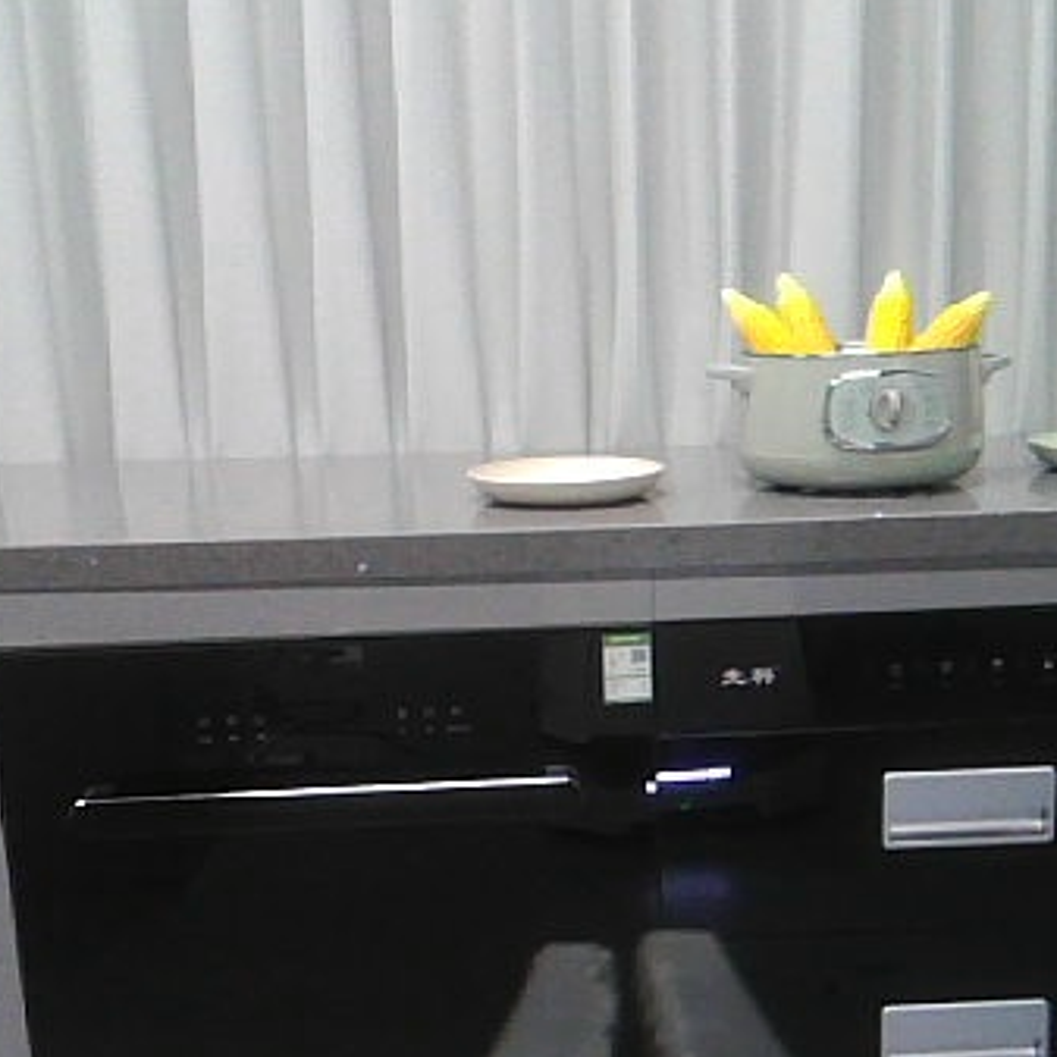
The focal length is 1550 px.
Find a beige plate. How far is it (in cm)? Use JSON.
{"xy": [563, 478], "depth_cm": 158.4}
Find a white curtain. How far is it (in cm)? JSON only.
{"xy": [283, 183], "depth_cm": 192.2}
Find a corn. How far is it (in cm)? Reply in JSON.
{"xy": [895, 318], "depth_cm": 161.7}
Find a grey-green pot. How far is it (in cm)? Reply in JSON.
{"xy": [851, 421], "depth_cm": 145.7}
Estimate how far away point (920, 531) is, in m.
1.388
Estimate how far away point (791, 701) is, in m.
1.428
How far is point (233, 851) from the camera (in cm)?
140.4
